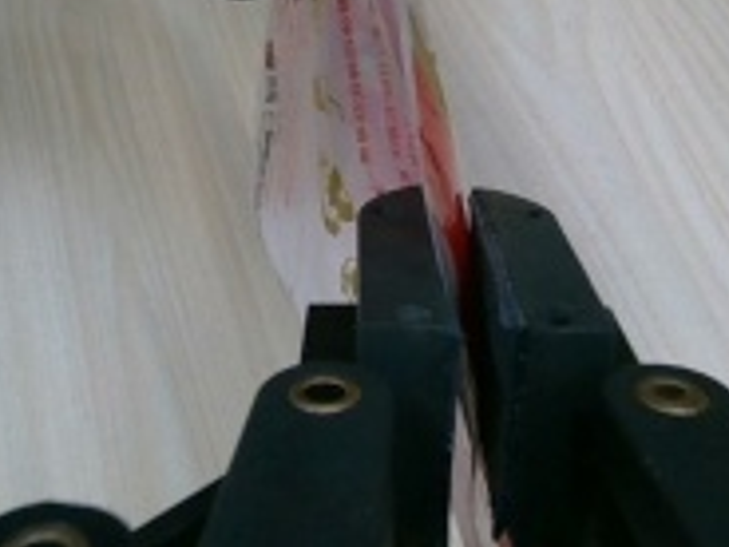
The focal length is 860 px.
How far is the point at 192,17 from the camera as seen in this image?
1.071 ft

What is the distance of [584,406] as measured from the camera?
0.260 ft

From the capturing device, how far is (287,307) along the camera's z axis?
11.38 inches

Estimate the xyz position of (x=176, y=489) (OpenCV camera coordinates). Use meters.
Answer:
(-0.058, 0.066, 0.272)

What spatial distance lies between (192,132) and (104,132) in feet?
0.104

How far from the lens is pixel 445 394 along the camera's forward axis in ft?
0.262

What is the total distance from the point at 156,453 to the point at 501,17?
0.202 m

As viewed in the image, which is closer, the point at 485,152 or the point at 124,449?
the point at 124,449

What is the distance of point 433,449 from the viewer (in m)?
0.080

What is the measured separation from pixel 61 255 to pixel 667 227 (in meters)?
0.210

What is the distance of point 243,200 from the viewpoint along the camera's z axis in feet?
0.991

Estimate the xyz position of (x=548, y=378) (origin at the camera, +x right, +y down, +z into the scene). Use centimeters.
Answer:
(1.7, 0.9, 7.9)

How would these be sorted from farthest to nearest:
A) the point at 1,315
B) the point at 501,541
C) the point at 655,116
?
the point at 655,116
the point at 1,315
the point at 501,541

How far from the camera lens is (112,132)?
311mm

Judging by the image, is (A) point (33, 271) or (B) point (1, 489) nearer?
(B) point (1, 489)

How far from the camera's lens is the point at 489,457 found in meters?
0.086

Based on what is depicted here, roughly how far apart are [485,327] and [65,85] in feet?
0.888
